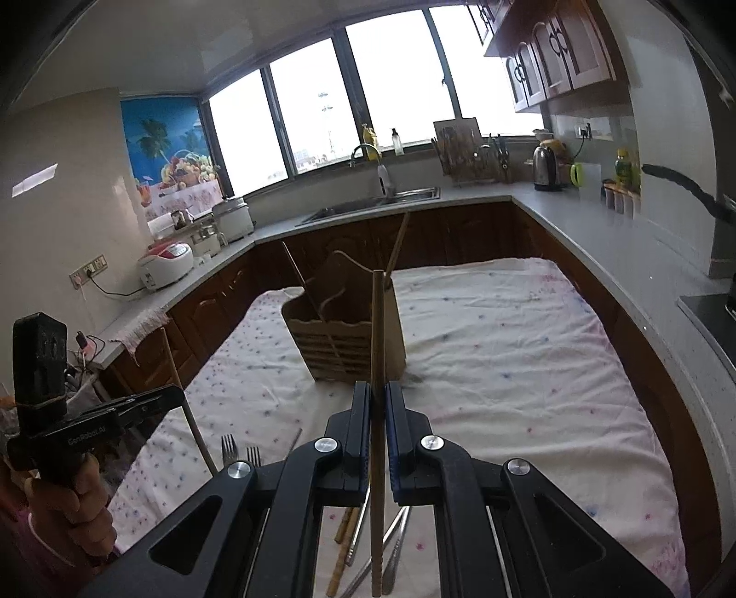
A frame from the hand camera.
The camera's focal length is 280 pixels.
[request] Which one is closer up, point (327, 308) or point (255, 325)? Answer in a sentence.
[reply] Point (327, 308) is the nearer one.
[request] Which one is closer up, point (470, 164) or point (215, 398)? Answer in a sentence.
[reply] That would be point (215, 398).
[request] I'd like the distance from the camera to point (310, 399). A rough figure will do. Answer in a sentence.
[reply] It's roughly 41 centimeters from the lens.
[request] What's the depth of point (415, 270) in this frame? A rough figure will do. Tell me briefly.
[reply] About 67 centimeters from the camera.
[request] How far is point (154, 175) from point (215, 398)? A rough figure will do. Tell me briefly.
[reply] Straight line: 192 centimeters.
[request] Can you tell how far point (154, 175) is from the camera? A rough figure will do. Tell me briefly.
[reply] 136 centimeters from the camera.
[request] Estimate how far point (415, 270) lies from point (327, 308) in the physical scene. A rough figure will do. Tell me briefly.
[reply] Roughly 36 centimeters.
